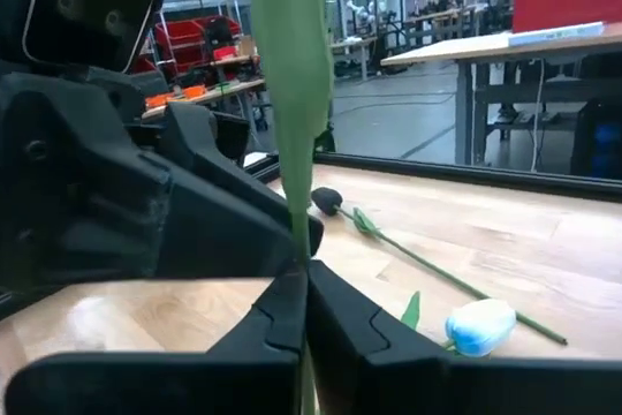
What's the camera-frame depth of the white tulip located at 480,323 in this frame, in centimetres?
25.3 cm

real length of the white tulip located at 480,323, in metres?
0.046 m

